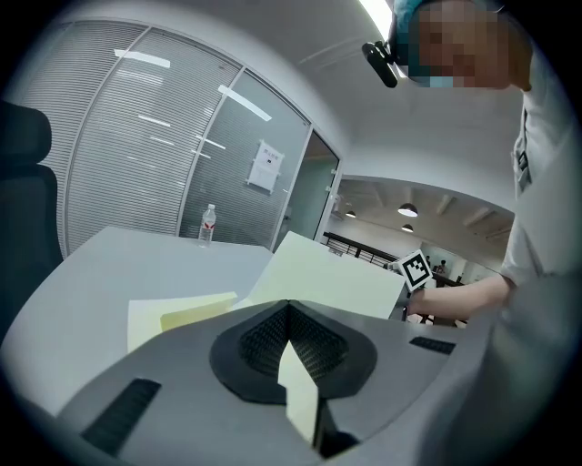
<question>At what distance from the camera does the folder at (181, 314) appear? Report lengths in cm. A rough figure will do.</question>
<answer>About 21 cm.</answer>
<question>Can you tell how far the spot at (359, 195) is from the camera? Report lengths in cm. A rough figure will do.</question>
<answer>About 353 cm.</answer>
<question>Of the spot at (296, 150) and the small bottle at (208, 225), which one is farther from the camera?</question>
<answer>The spot at (296, 150).</answer>
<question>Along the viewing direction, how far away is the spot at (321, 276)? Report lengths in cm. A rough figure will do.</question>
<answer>About 30 cm.</answer>
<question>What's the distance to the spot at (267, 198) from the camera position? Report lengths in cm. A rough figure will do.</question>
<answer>About 147 cm.</answer>
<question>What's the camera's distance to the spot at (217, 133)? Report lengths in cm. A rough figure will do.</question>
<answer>About 94 cm.</answer>
